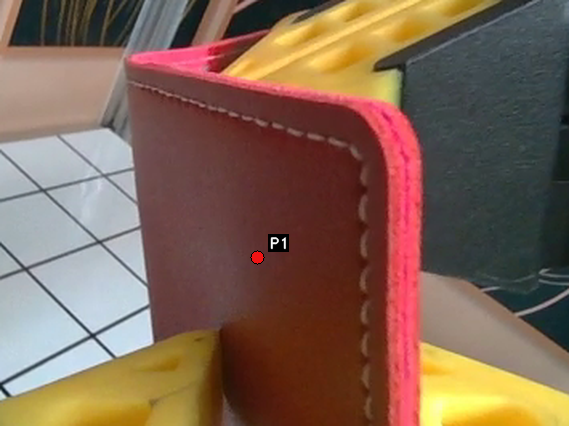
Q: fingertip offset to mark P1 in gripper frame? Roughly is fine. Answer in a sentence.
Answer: My fingers reach mark P1 once I move 0 in left, 1 in up and 0 in back.
